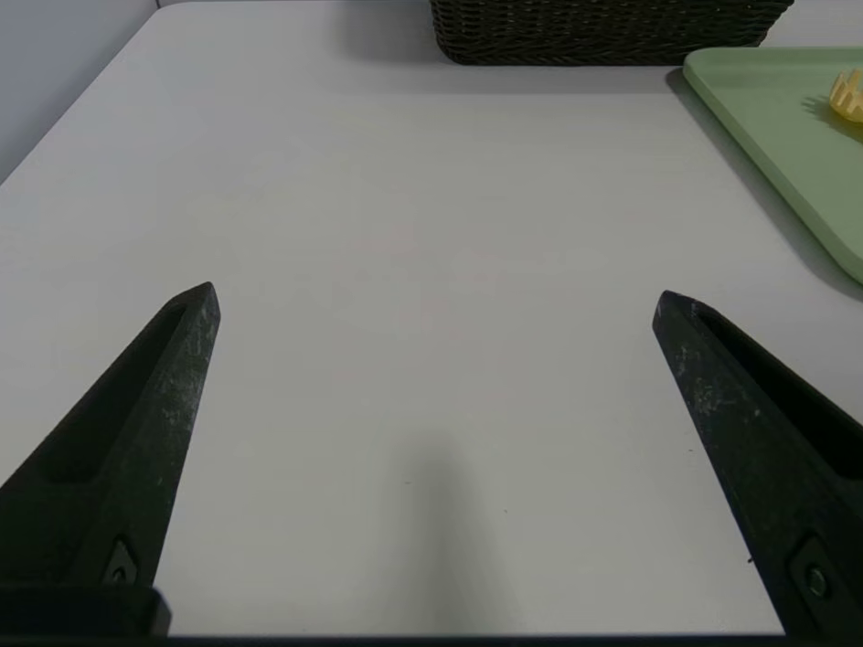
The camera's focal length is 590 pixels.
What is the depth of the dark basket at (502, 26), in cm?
41.5
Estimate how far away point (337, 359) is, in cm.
23.4
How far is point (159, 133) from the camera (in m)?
0.373
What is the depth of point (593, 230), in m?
0.292
